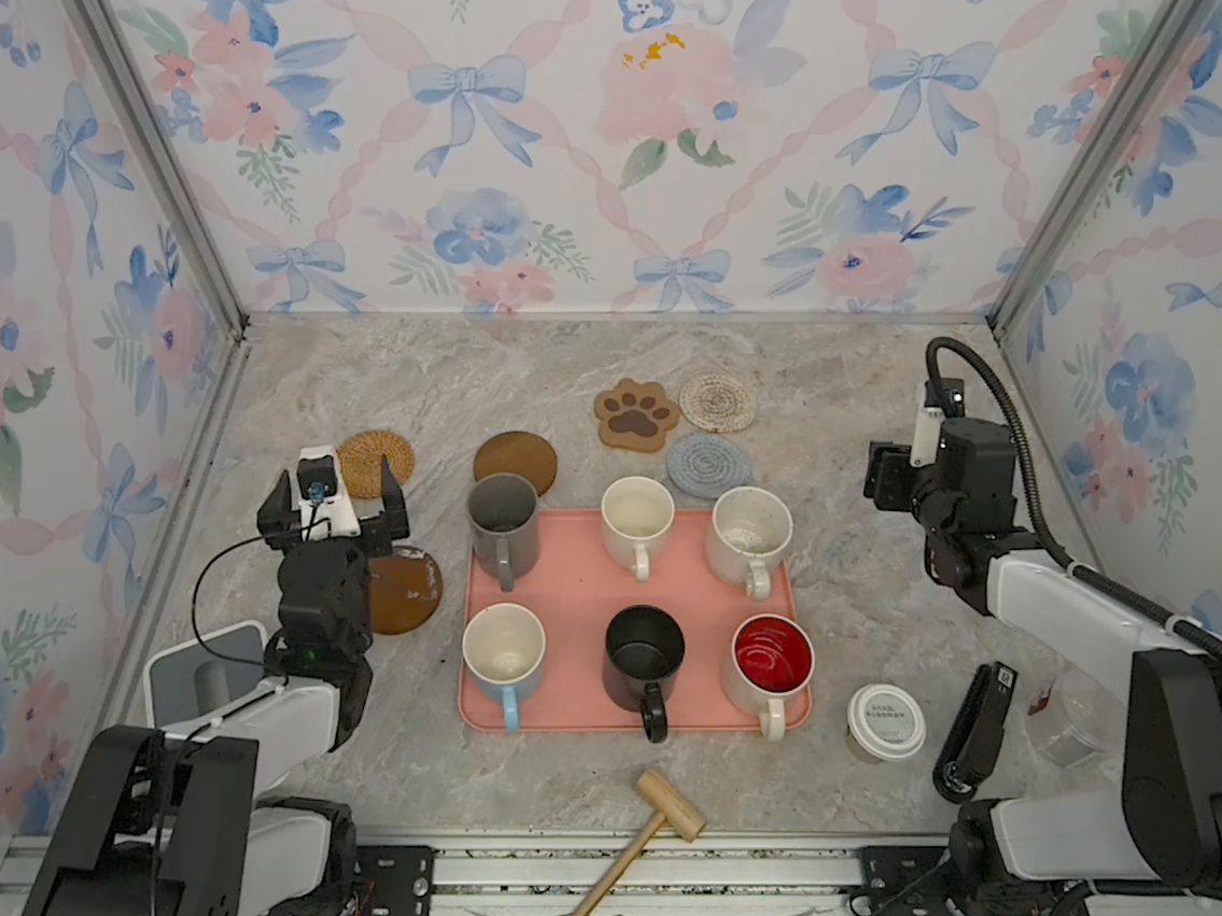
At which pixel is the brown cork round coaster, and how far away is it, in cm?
(510, 453), 106.5 cm
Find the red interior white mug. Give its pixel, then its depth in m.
(767, 664), 0.873 m
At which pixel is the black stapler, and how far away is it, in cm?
(970, 749), 79.6 cm
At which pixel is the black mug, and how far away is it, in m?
(645, 645), 0.888 m
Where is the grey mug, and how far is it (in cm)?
(506, 506), 89.5 cm
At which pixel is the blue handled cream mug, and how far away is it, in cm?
(505, 650), 89.3 cm
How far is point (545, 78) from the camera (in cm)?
97.4
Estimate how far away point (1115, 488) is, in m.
1.020
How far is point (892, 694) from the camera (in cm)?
79.9
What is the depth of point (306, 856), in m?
0.620
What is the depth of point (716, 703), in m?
0.864
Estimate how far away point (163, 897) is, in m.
0.422
